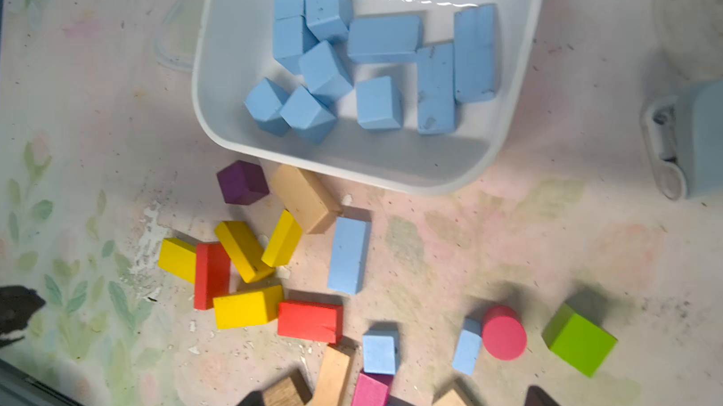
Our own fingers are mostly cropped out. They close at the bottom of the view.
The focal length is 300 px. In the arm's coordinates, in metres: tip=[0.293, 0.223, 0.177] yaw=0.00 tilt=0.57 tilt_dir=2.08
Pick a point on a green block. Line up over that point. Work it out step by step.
Green block: pixel (577, 341)
Spot straight below the gripper: (447, 299)
Error right in the image: about 0.088 m
Error up in the image: about -0.015 m
Image right, in the arm's axes = (cos(yaw), sin(yaw)) = (cos(0.00), sin(0.00)) = (1.000, 0.000)
Image up, in the arm's axes = (-sin(yaw), cos(yaw)) = (0.000, 1.000)
Move = error right * image right + error up * image up = 0.088 * (1.000, 0.000) + (-0.015) * (0.000, 1.000) = (0.088, -0.015) m
Goal = tip + move = (0.293, 0.223) + (0.088, -0.015) = (0.381, 0.208) m
Distance to move = sqrt(0.088^2 + (-0.015)^2) = 0.089 m
Lined up to begin with (within 0.02 m)? 0.089 >= 0.02, so no
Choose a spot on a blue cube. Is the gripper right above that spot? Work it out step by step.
Blue cube: pixel (328, 3)
Spot straight below the gripper: (447, 299)
Error right in the image: about -0.093 m
Error up in the image: about 0.226 m
Image right, in the arm's axes = (cos(yaw), sin(yaw)) = (cos(0.00), sin(0.00)) = (1.000, 0.000)
Image up, in the arm's axes = (-sin(yaw), cos(yaw)) = (0.000, 1.000)
Move = error right * image right + error up * image up = -0.093 * (1.000, 0.000) + 0.226 * (0.000, 1.000) = (-0.093, 0.226) m
Goal = tip + move = (0.293, 0.223) + (-0.093, 0.226) = (0.200, 0.449) m
Distance to move = sqrt((-0.093)^2 + 0.226^2) = 0.244 m
Lined up (within 0.02 m)? 0.244 >= 0.02, so no
